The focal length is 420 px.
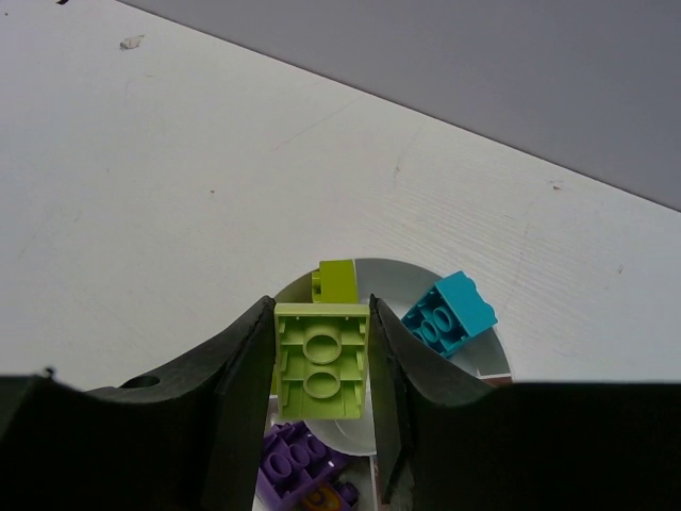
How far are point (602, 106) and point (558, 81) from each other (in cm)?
3.6

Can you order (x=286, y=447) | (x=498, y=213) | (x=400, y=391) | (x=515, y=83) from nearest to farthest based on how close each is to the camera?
(x=400, y=391)
(x=286, y=447)
(x=515, y=83)
(x=498, y=213)

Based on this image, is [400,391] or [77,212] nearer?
[400,391]

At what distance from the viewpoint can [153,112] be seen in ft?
1.478

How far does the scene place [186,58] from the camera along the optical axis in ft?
1.569

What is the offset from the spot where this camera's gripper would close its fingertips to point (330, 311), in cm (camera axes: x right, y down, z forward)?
(0.3, -0.1, -1.5)

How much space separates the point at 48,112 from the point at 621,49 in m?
0.560

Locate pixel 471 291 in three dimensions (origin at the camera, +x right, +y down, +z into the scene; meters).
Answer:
(0.065, 0.015, 0.208)

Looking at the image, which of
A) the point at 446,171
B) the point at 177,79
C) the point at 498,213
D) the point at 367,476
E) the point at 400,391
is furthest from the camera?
the point at 177,79

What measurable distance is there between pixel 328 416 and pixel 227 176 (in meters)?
0.306

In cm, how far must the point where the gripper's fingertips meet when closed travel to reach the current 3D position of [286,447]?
9.7

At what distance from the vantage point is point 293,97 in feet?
1.401

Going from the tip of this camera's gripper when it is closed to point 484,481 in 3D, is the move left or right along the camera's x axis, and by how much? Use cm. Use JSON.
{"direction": "right", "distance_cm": 2.1}

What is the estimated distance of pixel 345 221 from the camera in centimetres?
36.0

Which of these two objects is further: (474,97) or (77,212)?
(77,212)

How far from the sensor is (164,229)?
1.266 ft

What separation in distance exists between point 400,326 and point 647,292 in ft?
0.907

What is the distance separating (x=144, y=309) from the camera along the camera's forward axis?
35.6cm

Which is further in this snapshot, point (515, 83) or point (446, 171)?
point (446, 171)

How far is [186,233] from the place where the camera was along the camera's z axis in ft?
1.246

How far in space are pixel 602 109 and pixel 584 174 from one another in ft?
0.222

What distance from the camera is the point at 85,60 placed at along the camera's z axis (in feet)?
1.656

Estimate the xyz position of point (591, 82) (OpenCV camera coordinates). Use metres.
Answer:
(0.170, -0.122, 0.280)

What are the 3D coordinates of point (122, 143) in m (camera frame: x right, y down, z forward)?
(-0.232, -0.126, 0.439)

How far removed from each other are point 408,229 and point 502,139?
0.119 meters

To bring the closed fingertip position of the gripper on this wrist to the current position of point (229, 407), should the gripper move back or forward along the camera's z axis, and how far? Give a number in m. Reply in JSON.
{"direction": "back", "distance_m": 0.068}

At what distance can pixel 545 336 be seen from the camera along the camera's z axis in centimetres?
29.8
